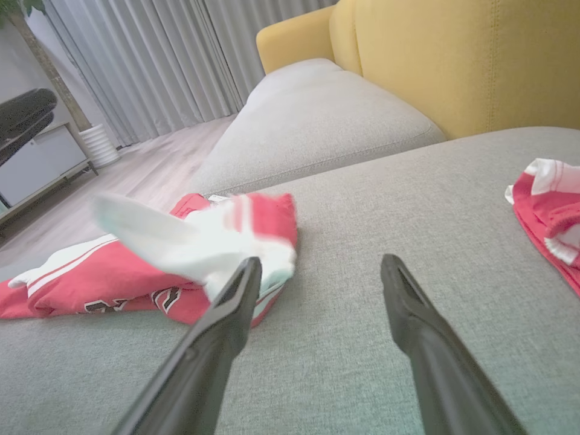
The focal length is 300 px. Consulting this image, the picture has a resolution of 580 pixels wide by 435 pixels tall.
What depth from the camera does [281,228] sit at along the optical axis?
0.787 ft

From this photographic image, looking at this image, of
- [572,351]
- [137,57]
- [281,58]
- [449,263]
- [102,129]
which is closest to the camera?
[572,351]

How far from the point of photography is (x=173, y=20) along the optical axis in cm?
324.4

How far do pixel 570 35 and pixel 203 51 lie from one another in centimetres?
356.9

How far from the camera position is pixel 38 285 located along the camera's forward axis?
288 millimetres

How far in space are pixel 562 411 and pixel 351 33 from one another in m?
1.714

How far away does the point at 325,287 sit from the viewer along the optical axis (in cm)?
21.1

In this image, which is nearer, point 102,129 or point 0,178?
point 0,178

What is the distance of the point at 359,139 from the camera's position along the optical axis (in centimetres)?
57.7

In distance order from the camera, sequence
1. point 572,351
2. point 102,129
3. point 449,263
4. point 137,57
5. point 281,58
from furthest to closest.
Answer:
point 137,57, point 102,129, point 281,58, point 449,263, point 572,351

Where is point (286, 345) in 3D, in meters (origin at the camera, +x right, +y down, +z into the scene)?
(-0.003, 0.080, 0.181)

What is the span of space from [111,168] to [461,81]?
10.462ft

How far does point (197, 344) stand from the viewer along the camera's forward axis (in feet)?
0.240

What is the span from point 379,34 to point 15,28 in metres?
3.422

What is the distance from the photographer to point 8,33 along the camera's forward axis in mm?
2749

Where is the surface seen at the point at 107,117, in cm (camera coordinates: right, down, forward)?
(-212.0, -115.8, 372.8)

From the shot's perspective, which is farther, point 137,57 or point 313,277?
point 137,57

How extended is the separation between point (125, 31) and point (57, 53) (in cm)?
72.9

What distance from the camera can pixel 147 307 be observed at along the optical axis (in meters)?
0.248

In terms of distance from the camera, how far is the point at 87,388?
202 millimetres

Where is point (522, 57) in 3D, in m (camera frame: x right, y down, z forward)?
(0.355, -0.247, 0.434)

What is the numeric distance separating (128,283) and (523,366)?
10.31 inches

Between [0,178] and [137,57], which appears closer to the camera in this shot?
[0,178]
